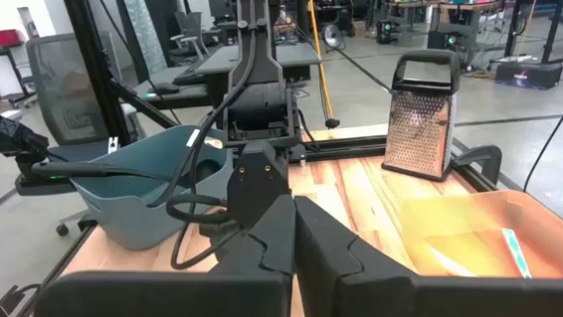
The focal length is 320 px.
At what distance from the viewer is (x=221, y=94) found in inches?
47.22

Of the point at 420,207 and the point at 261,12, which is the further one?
the point at 420,207

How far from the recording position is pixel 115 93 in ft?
2.227

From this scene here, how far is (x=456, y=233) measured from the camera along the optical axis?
514mm

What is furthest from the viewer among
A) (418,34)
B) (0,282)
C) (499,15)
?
(418,34)

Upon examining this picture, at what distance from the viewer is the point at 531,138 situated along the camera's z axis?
2.677 m

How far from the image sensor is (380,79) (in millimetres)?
4589

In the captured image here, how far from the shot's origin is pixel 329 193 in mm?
647

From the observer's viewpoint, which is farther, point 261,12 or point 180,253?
point 180,253

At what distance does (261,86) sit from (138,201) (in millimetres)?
269

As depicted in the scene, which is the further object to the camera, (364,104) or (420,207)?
(364,104)

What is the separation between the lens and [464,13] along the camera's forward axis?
4729 millimetres

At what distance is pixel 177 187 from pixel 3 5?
6.245m

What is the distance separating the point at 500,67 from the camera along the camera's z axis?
3.951 m

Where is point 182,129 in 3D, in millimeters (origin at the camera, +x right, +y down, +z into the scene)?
(-219, -64, 701)

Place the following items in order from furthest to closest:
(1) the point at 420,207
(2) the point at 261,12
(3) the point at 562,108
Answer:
(3) the point at 562,108 > (1) the point at 420,207 > (2) the point at 261,12

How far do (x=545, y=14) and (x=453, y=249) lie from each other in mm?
6331

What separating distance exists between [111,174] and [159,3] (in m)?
5.211

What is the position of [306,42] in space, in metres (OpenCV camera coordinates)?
(0.116, -0.540, 1.495)

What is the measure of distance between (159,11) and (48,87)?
12.141 ft

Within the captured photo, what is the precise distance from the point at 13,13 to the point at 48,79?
459.5 cm

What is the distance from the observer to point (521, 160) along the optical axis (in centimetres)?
238.0

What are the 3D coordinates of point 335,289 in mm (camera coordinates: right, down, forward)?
(10, 25, 62)
